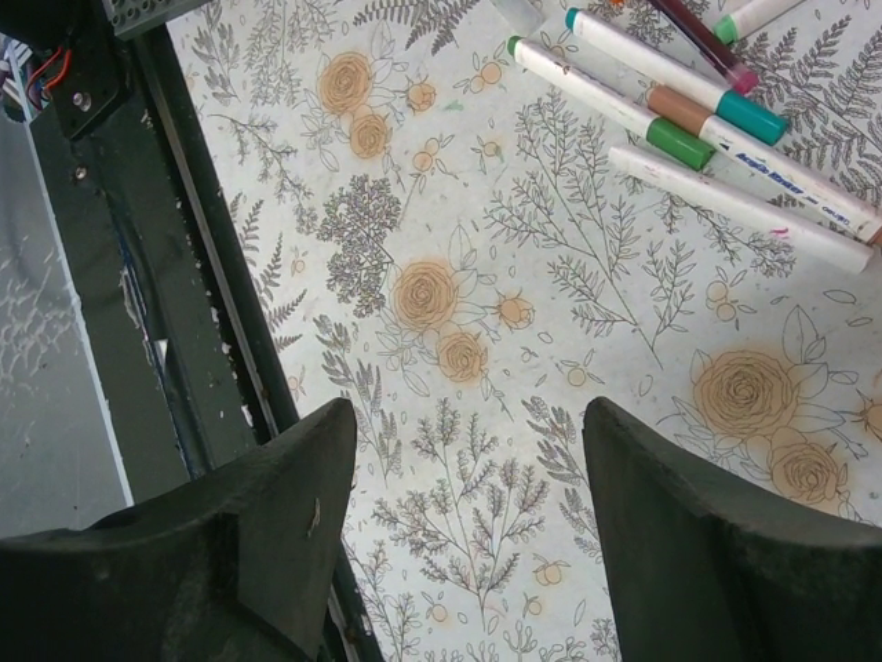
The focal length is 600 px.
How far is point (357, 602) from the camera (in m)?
0.345
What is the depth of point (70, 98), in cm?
46.6
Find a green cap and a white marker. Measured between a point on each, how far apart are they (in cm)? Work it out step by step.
Green cap: at (666, 137), depth ~ 27.9 cm
White marker: at (703, 192), depth ~ 27.0 cm
Difference across the image ~ 3.1 cm
Depth difference = 27.9 - 27.0 = 0.9 cm
Distance = sqrt(difference across the image**2 + depth difference**2) = sqrt(3.1**2 + 0.9**2) = 3.2 cm
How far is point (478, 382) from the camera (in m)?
0.320
